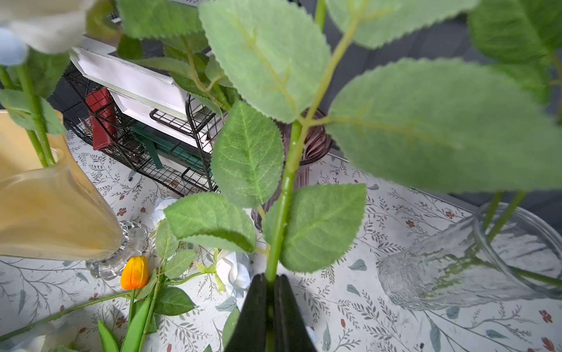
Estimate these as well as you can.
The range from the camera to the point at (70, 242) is 22.3 centimeters.
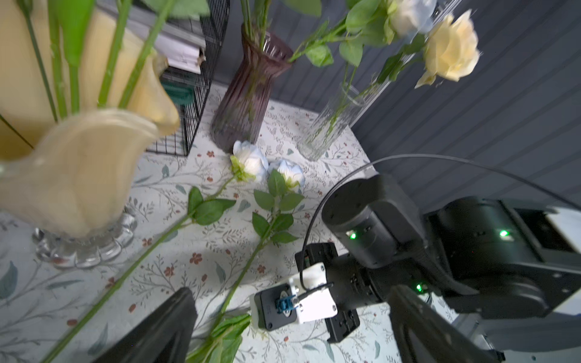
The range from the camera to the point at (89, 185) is 15.4 centimeters.
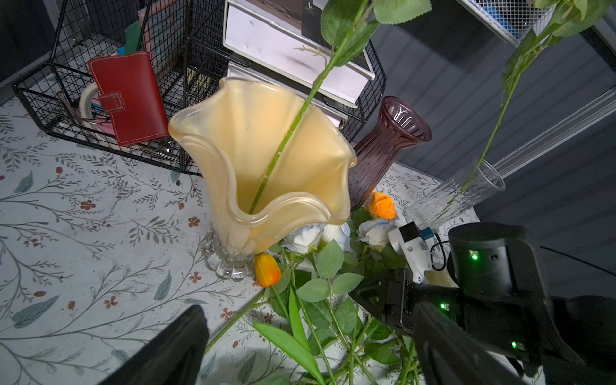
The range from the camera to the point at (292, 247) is 32.5 centimeters.
